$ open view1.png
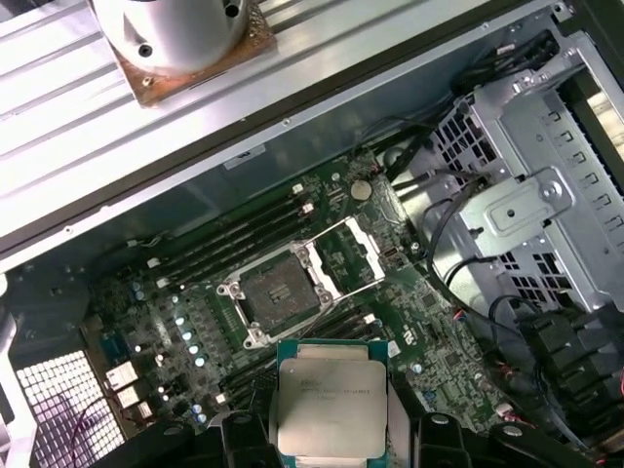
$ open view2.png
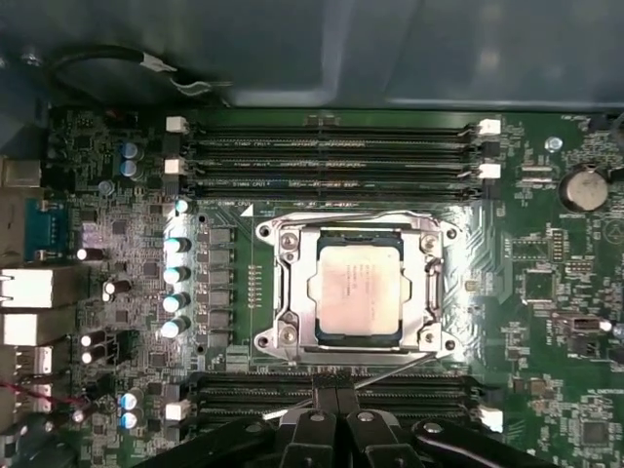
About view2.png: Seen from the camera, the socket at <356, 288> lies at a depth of 18.7 cm.
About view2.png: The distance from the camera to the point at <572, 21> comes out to 12.1 cm.
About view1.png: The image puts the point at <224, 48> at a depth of 38.5 cm.
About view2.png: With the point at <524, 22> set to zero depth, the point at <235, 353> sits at 7.4 cm.
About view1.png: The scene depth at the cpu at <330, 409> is 15.1 cm.
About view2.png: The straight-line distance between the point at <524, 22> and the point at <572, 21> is 1.5 cm.
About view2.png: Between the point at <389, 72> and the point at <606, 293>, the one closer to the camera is the point at <389, 72>.
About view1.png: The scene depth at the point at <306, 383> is 15.2 cm.
